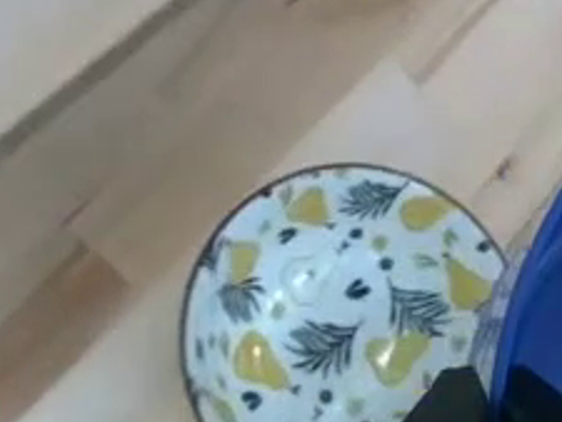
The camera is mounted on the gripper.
**Question:** How far is the surface at (365, 116) from me, looking through this camera? Answer in a sentence.
**Answer:** The estimated depth of the surface at (365, 116) from the camera is 35.6 cm.

**Question:** Find the depth of the surface at (343, 51). Answer in a sentence.
**Answer:** The surface at (343, 51) lies at roughly 36.3 cm from the camera.

**Question:** Depth comparison between the surface at (515, 370) and the surface at (303, 255): which is farther? Answer in a sentence.
**Answer:** Between the surface at (515, 370) and the surface at (303, 255), the greater distance from the camera belongs to the surface at (303, 255).

**Question:** I want to know how far the surface at (58, 348) is from the camera. Answer in a sentence.
**Answer:** From the lens, the surface at (58, 348) is about 30.4 cm away.

**Question:** What distance is the surface at (463, 258) from the camera at? Answer in a sentence.
**Answer:** The distance between the lens and the surface at (463, 258) is 29.6 cm.

**Question:** what depth is the surface at (118, 213) at
Answer in a sentence.
**Answer:** The estimated depth of the surface at (118, 213) from the camera is 32.3 cm.

